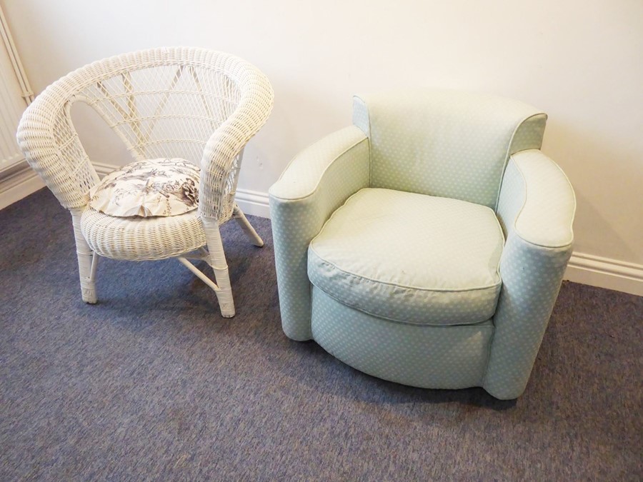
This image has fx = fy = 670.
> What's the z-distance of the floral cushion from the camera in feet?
6.7 feet
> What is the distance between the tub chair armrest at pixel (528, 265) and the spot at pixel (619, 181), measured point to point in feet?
2.4 feet
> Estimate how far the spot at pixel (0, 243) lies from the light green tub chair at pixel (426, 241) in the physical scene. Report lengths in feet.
5.5 feet
